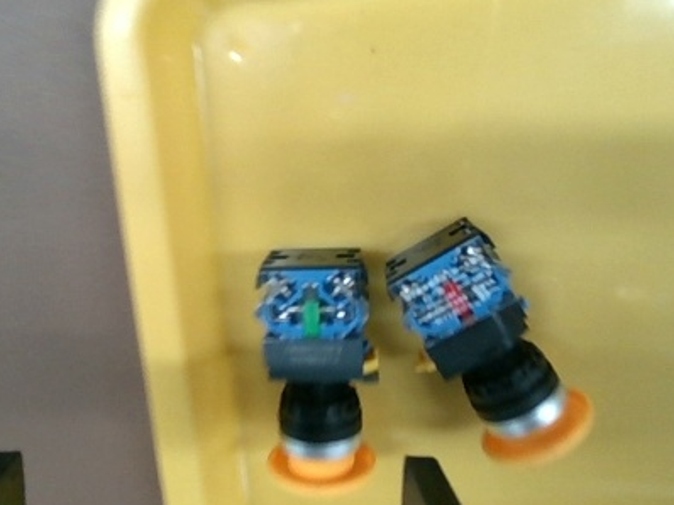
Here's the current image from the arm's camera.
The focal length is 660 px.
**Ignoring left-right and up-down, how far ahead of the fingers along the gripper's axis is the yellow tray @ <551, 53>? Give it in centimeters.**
6.1

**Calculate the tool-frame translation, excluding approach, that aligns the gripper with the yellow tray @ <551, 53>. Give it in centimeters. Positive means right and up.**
[10.5, 11.2]

